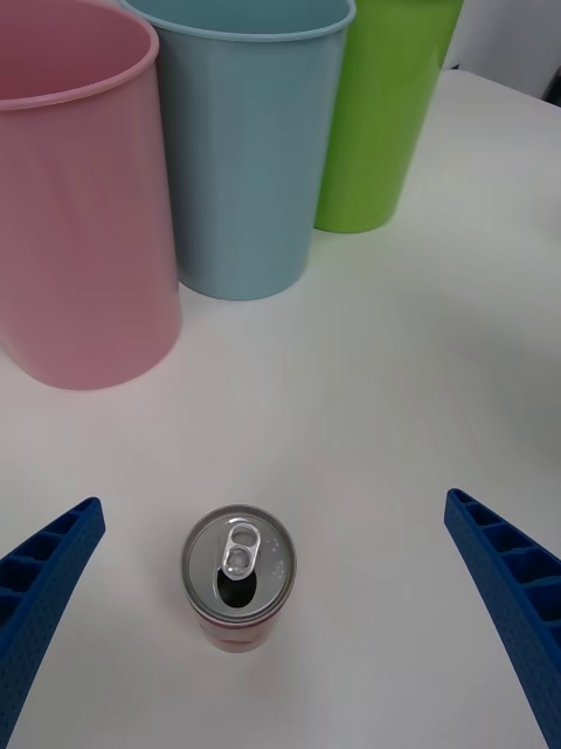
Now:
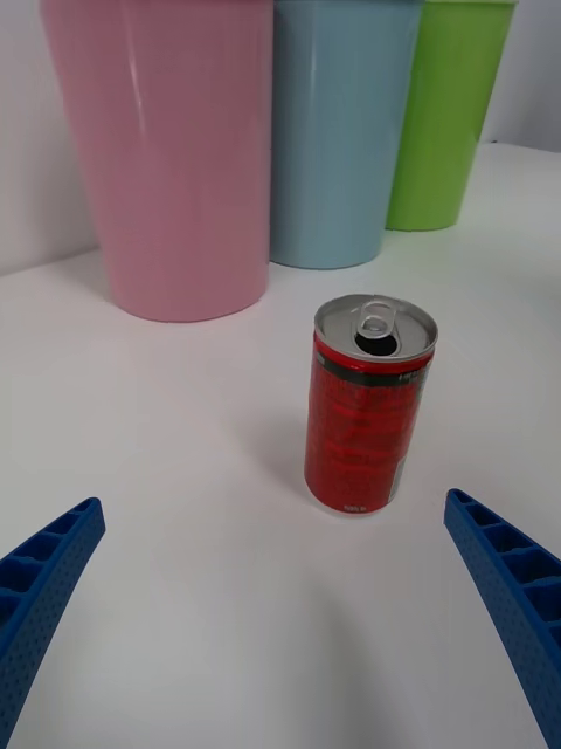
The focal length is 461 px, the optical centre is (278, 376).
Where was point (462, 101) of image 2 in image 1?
[400, 102]
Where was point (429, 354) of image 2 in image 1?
[285, 597]
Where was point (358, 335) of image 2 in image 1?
[221, 573]
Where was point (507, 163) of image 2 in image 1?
[464, 109]
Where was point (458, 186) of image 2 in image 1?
[395, 185]
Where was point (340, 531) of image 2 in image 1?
[223, 672]
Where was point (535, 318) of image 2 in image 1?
[445, 378]
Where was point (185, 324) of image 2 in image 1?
[88, 390]
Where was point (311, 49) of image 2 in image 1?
[209, 89]
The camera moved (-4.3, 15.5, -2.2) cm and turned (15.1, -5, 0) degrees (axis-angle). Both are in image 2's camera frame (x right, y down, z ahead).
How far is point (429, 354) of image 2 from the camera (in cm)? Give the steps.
In image 1: (285, 597)
Lens distortion: small
With the camera's turn undone = (285, 597) rotated by (-15.1, 5, 0) degrees = (331, 775)
Parallax in y = 775 - 354 = 421 px
Pixels from centre = 775 - 376 = 399 px
Depth = (focal length × move down - pixels from centre × move ahead) / parallax = (461 × 15.5 - 399 × (-2.2)) / 421 = (7145.5 - (-877.8)) / 421 = 8023.3 / 421 = 19.1 cm
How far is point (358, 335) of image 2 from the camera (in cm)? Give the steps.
In image 1: (221, 573)
Lens distortion: small
With the camera's turn undone = (221, 573) rotated by (-15.1, 5, 0) degrees = (256, 737)
Parallax in y = 737 - 335 = 402 px
Pixels from centre = 737 - 376 = 361 px
Depth = (focal length × move down - pixels from centre × move ahead) / parallax = (461 × 15.5 - 361 × (-2.2)) / 402 = (7145.5 - (-794.2)) / 402 = 7939.7 / 402 = 19.8 cm
